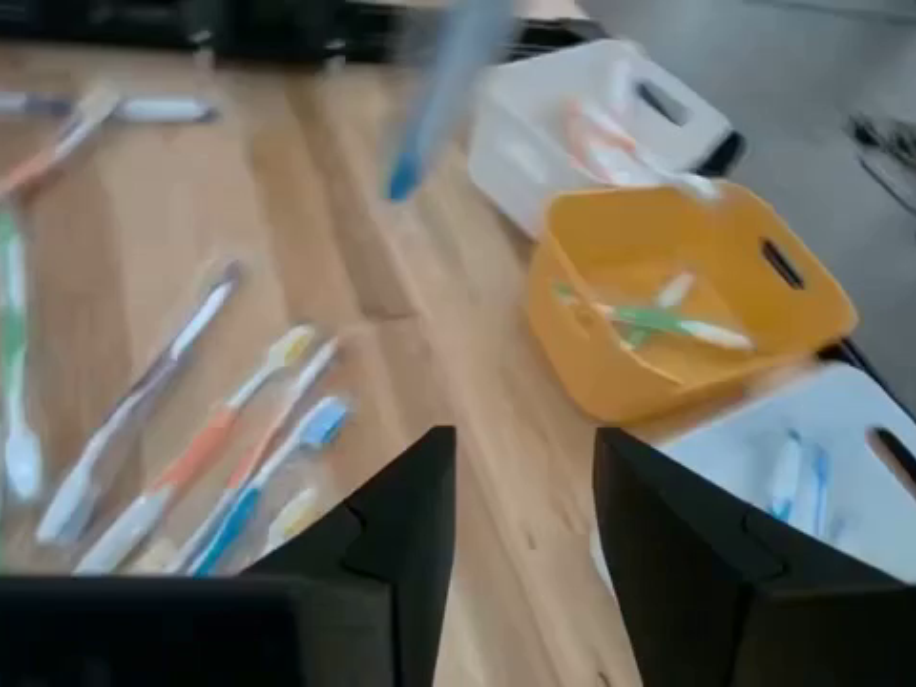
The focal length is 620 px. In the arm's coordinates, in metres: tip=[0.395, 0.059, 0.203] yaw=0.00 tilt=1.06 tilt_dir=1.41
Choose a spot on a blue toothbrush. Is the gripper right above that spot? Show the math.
Blue toothbrush: at (317, 428)
Going straight down, the gripper lands at: (363, 683)
Offset right in the picture: about -0.038 m
Offset up in the picture: about 0.116 m
Picture right, in the arm's axes = (cos(yaw), sin(yaw)) = (cos(0.00), sin(0.00)) = (1.000, 0.000)
Picture up, in the arm's axes = (-sin(yaw), cos(yaw)) = (0.000, 1.000)
Move = offset right * picture right + offset up * picture up = -0.038 * (1.000, 0.000) + 0.116 * (0.000, 1.000) = (-0.038, 0.116) m
Goal = tip + move = (0.395, 0.059) + (-0.038, 0.116) = (0.357, 0.175) m
Distance to move = sqrt((-0.038)^2 + 0.116^2) = 0.122 m
Lined up (within 0.02 m)? 0.122 >= 0.02, so no
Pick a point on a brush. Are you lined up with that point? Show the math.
Brush: at (144, 514)
Going straight down, the gripper lands at: (363, 683)
Offset right in the picture: about -0.107 m
Offset up in the picture: about 0.061 m
Picture right, in the arm's axes = (cos(yaw), sin(yaw)) = (cos(0.00), sin(0.00)) = (1.000, 0.000)
Picture up, in the arm's axes = (-sin(yaw), cos(yaw)) = (0.000, 1.000)
Move = offset right * picture right + offset up * picture up = -0.107 * (1.000, 0.000) + 0.061 * (0.000, 1.000) = (-0.107, 0.061) m
Goal = tip + move = (0.395, 0.059) + (-0.107, 0.061) = (0.288, 0.120) m
Distance to move = sqrt((-0.107)^2 + 0.061^2) = 0.123 m
Lined up (within 0.02 m)? 0.123 >= 0.02, so no
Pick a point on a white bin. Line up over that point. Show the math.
White bin: at (525, 170)
Going straight down, the gripper lands at: (363, 683)
Offset right in the picture: about 0.076 m
Offset up in the picture: about 0.327 m
Picture right, in the arm's axes = (cos(yaw), sin(yaw)) = (cos(0.00), sin(0.00)) = (1.000, 0.000)
Picture up, in the arm's axes = (-sin(yaw), cos(yaw)) = (0.000, 1.000)
Move = offset right * picture right + offset up * picture up = 0.076 * (1.000, 0.000) + 0.327 * (0.000, 1.000) = (0.076, 0.327) m
Goal = tip + move = (0.395, 0.059) + (0.076, 0.327) = (0.471, 0.386) m
Distance to move = sqrt(0.076^2 + 0.327^2) = 0.336 m
Already lined up (within 0.02 m)? 0.336 >= 0.02, so no
